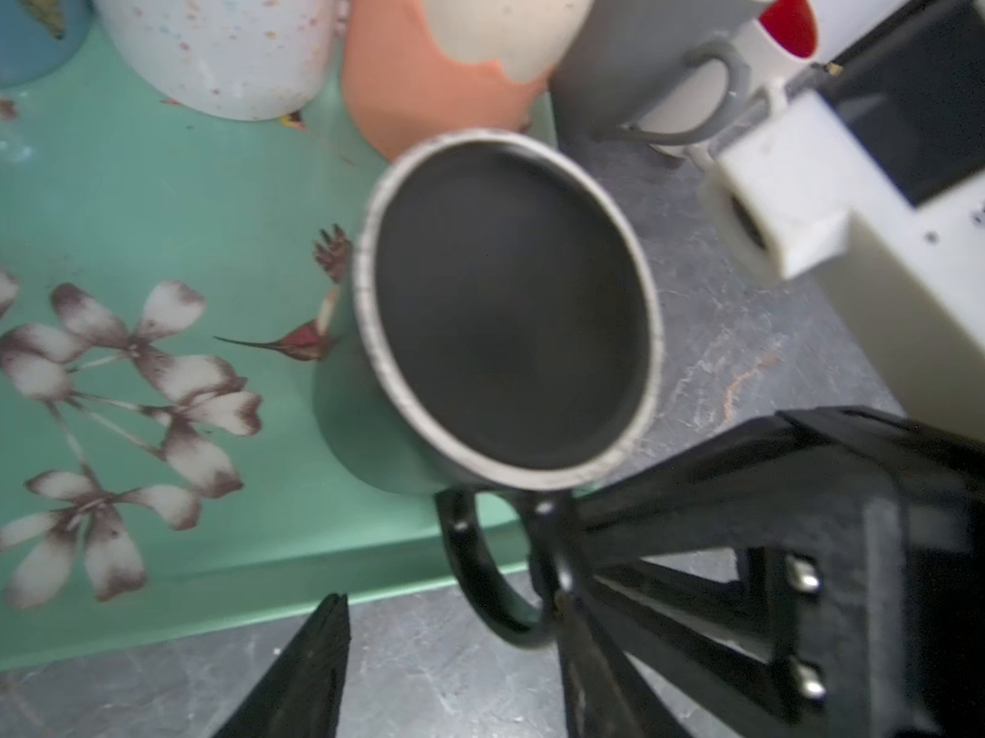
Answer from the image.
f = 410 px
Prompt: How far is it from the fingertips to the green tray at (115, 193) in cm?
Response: about 17.6 cm

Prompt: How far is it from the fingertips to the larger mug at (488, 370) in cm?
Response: about 5.2 cm

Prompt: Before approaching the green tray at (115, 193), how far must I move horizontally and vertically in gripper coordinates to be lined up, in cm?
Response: 12.3 cm to the left, 7.5 cm up

